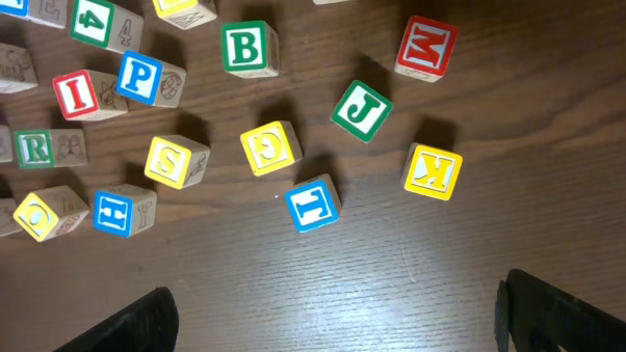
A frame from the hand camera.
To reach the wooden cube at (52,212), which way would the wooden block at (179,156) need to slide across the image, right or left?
left
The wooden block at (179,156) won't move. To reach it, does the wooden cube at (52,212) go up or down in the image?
up
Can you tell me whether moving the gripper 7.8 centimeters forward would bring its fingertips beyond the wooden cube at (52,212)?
no
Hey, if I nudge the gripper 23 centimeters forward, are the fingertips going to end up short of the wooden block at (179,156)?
no
